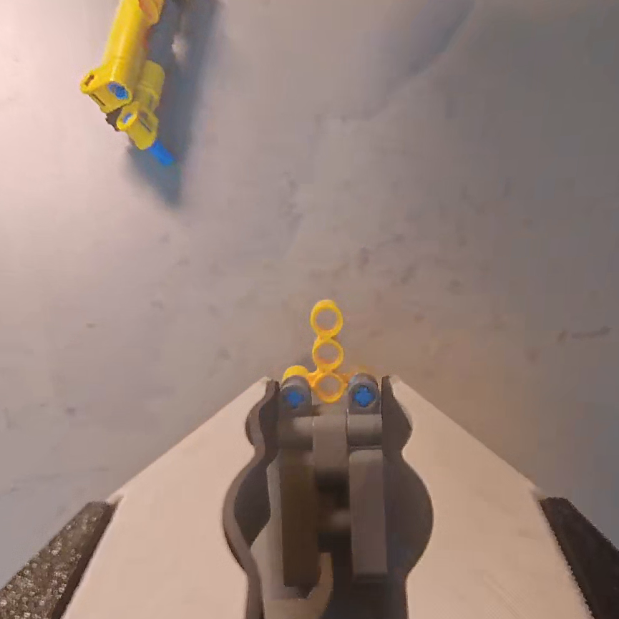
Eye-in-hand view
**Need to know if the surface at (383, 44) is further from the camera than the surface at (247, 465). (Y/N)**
Y.

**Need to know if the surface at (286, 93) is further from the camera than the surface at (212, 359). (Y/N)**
Y.

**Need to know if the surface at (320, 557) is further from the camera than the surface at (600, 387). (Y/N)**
N.

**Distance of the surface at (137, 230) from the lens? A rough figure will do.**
18 centimetres.

